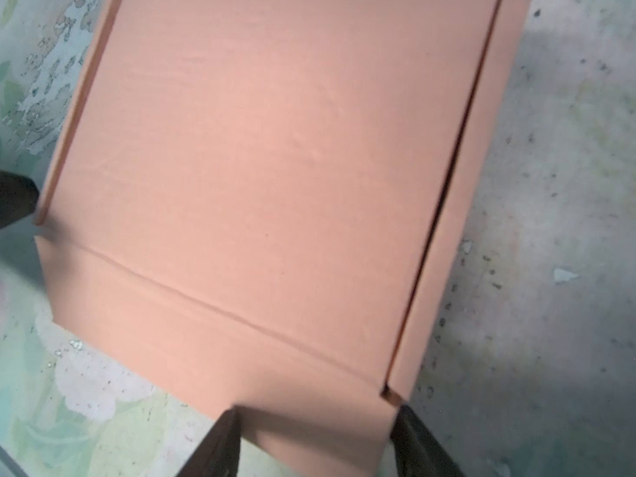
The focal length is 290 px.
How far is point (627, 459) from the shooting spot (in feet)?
0.277

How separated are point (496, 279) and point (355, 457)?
0.072 meters

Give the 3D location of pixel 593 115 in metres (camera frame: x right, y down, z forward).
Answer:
(0.094, -0.039, 0.104)

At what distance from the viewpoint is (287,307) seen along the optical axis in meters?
0.080

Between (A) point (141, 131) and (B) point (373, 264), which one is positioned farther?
(A) point (141, 131)

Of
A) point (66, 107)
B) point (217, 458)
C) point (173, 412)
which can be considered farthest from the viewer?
point (66, 107)

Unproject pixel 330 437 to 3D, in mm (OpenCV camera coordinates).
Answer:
(3, 51, 78)

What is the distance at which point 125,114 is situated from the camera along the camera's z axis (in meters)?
0.112

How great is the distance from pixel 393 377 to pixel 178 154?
0.093 metres

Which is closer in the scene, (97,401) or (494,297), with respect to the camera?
(494,297)

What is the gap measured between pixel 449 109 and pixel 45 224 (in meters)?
0.151

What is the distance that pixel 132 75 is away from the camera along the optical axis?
0.376 ft

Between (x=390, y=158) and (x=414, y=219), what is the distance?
0.017m

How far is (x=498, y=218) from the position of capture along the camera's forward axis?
0.107m

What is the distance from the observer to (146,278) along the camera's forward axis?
96 mm

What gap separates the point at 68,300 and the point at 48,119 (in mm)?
147

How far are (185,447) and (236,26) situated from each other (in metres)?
0.160

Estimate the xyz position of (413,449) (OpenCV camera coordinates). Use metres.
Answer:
(0.024, 0.051, 0.073)

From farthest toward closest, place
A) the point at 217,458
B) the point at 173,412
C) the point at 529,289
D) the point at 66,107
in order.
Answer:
the point at 66,107
the point at 173,412
the point at 529,289
the point at 217,458

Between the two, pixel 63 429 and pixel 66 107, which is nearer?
pixel 63 429

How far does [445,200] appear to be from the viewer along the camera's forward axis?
7.2 cm

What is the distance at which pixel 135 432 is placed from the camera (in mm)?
135

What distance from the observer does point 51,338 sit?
0.534 ft
